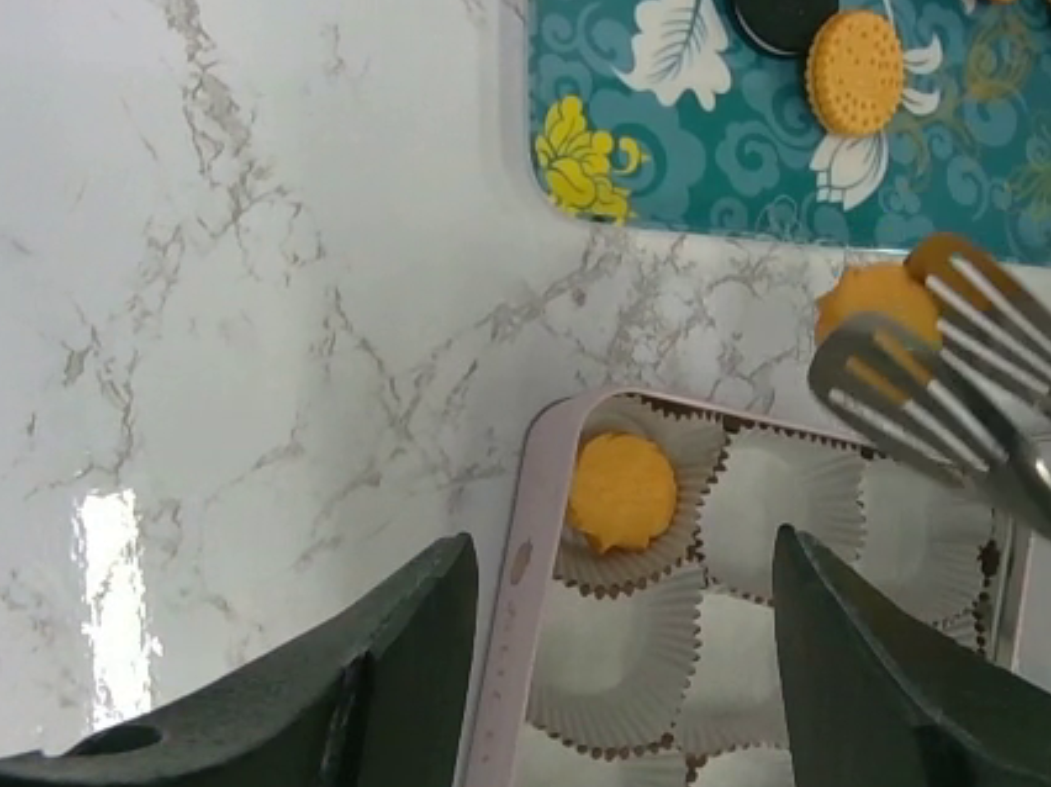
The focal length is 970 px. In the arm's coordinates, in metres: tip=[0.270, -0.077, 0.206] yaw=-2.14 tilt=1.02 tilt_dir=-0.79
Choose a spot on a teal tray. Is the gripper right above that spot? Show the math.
Teal tray: pixel (662, 122)
Where the gripper would land: (433, 541)
Error right in the picture ≈ 0.082 m
Error up in the picture ≈ 0.157 m
Picture right, in the arm's axes = (cos(yaw), sin(yaw)) = (cos(-2.14), sin(-2.14)) = (-0.539, -0.842)
Picture up, in the arm's axes = (-sin(yaw), cos(yaw)) = (0.842, -0.539)
Move = error right * picture right + error up * picture up = 0.082 * (-0.539, -0.842) + 0.157 * (0.842, -0.539) = (0.088, -0.154) m
New position = tip + move = (0.270, -0.077) + (0.088, -0.154) = (0.358, -0.231) m
Length of the move = sqrt(0.088^2 + (-0.154)^2) = 0.177 m
Lined up (within 0.02 m)? 0.177 >= 0.02, so no
